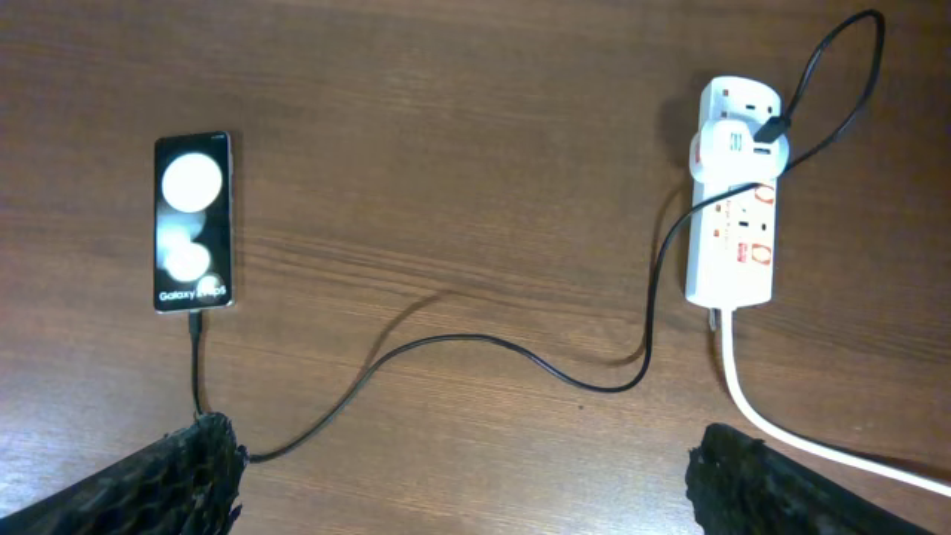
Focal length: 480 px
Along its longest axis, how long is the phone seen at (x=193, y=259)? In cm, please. I'd put the phone seen at (x=193, y=259) at 16.8cm.
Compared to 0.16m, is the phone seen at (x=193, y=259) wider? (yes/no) No
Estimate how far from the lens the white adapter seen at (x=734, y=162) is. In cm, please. Close to 38.7cm.
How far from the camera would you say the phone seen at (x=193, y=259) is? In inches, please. 17.0in from the camera.
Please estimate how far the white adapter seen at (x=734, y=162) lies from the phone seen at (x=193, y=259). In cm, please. Looks like 47.2cm.
